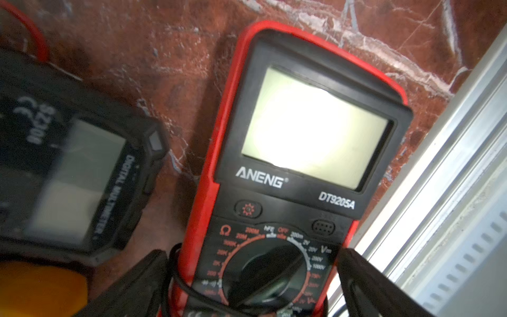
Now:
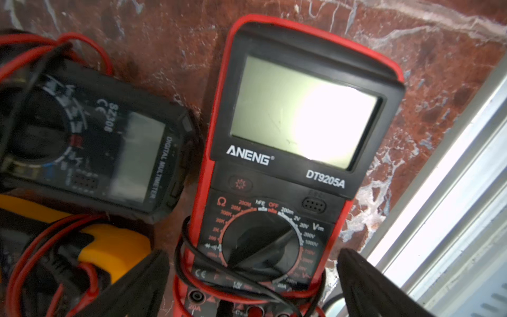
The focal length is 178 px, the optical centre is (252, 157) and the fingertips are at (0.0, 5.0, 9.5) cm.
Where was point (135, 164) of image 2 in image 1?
[73, 189]
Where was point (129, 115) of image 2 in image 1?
[71, 122]
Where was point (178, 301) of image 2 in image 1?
out of view
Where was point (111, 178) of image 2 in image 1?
[32, 208]
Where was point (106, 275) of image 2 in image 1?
out of view
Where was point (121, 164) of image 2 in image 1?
[51, 190]
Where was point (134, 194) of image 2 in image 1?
[69, 229]
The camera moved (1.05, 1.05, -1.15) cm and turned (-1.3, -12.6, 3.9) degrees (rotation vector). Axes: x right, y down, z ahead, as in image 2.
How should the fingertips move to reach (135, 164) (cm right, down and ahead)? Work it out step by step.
Same point in image 1: (73, 189)
Lens distortion: small
Corrected for the turn = (73, 189) rotated by (1.3, 12.6, -3.9) degrees = (141, 189)
Shift in y = 189 − 164 = 25 px
Pixels from centre = 189 − 157 = 32 px
Depth = (focal length × move down − pixels from centre × move ahead) / shift = (178 × 1.05 − 32 × (-1.15)) / 25 = (186.9 − (-36.8)) / 25 = 223.7 / 25 = 8.9 cm
Right of the camera = (x − centre x) × depth / focal length = (135 − 252) × 8.9 / 178 = -5.8 cm
Down from the camera = (y − centre y) × depth / focal length = (164 − 157) × 8.9 / 178 = 0.4 cm
Offset = (right, down, depth) − fingertips = (-5.8, 0.4, 8.9) − (0.0, 5.0, 9.5) = (-5.8, -4.6, -0.6) cm
Is that point where the fingertips would close? no
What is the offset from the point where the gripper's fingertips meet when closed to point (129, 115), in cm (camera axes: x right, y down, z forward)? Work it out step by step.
Same point in image 1: (71, 122)
Lens distortion: small
Corrected for the turn = (71, 122) rotated by (1.3, 12.6, -3.9) degrees = (135, 133)
Shift in y = 133 − 115 = 18 px
Pixels from centre = 133 − 157 = -24 px
Depth = (focal length × move down − pixels from centre × move ahead) / shift = (178 × 1.05 − (-24) × (-1.15)) / 18 = (186.9 − 27.6) / 18 = 159.3 / 18 = 8.9 cm
Right of the camera = (x − centre x) × depth / focal length = (129 − 252) × 8.9 / 178 = -6.2 cm
Down from the camera = (y − centre y) × depth / focal length = (115 − 157) × 8.9 / 178 = -2.1 cm
Offset = (right, down, depth) − fingertips = (-6.2, -2.1, 8.9) − (0.0, 5.0, 9.5) = (-6.2, -7.1, -0.6) cm
Is that point where the fingertips would close? no
